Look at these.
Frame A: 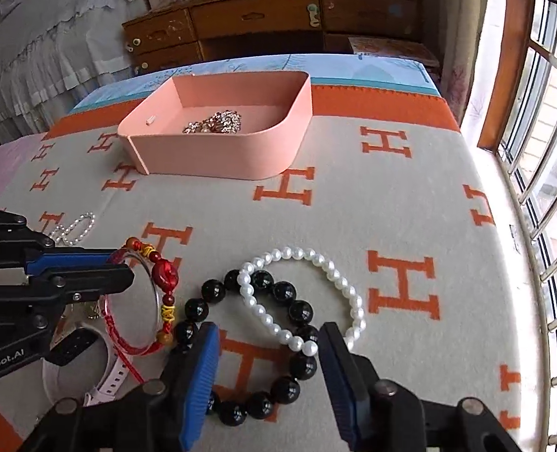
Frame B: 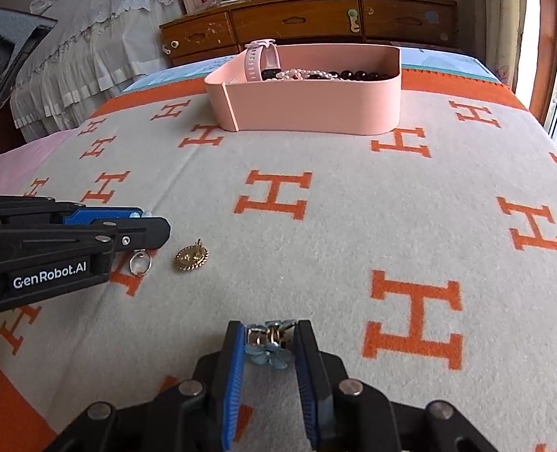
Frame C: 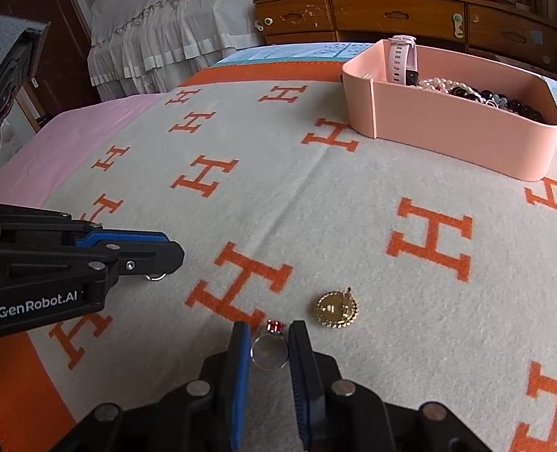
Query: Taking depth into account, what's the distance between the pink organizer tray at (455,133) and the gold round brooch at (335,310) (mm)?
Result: 147 millimeters
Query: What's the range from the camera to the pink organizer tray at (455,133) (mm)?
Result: 174 millimeters
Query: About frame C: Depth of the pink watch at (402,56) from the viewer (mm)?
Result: 204 millimeters
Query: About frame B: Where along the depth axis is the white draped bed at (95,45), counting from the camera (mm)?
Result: 1094 millimeters
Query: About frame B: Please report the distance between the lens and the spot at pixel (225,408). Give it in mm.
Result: 68 millimeters
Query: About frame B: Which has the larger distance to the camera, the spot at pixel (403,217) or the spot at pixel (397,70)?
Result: the spot at pixel (397,70)
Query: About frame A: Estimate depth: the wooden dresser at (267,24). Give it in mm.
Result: 935 millimeters
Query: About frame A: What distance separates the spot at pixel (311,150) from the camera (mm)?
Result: 268 millimeters
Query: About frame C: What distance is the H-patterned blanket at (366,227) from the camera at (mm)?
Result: 162 millimeters
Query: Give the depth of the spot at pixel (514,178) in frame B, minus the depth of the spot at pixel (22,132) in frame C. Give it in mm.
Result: -1587 millimeters
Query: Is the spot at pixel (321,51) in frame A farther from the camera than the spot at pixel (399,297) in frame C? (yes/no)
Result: yes
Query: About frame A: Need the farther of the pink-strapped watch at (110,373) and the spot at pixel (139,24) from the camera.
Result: the spot at pixel (139,24)
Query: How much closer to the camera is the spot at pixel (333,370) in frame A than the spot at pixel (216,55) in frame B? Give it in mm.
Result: 1037 millimeters
